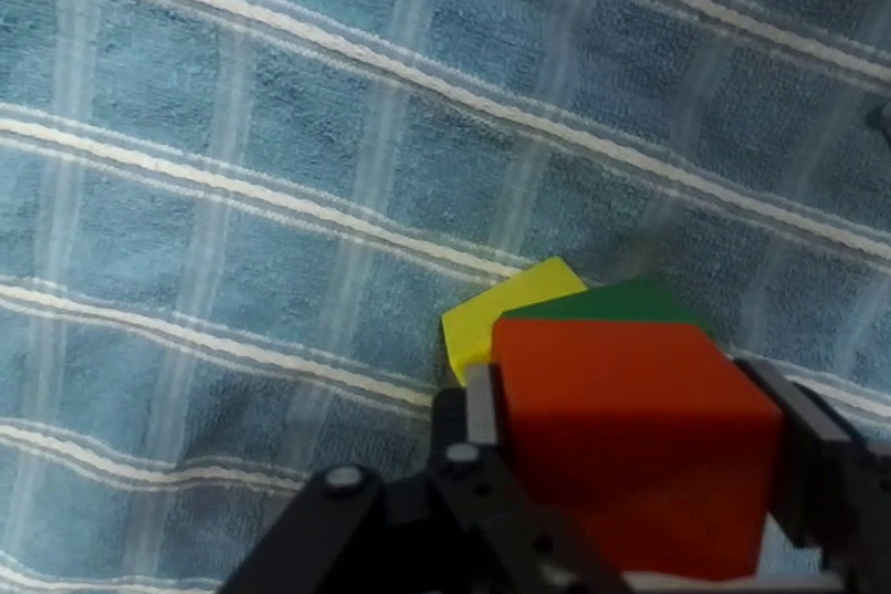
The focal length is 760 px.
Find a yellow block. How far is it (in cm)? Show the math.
Position in the image: (464, 331)
Endpoints: (448, 353), (564, 262)
Size in pixels = √((564 − 448)² + (353 − 262)²) = 147 px
Physical size ≈ 5.3 cm
Depth = focal length × physical size / size in pixels = 760 × 5.3 / 147 = 27.4 cm
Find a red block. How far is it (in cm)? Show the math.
Position in the image: (641, 423)
Endpoints: (512, 446), (775, 453)
Size in pixels = √((775 − 512)² + (453 − 446)²) = 263 px
Physical size ≈ 4.8 cm
Depth = focal length × physical size / size in pixels = 760 × 4.8 / 263 = 13.9 cm
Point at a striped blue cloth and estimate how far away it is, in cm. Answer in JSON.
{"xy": [170, 146], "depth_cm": 25.3}
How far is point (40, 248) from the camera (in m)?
0.261
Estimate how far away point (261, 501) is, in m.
0.304
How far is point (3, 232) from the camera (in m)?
0.257
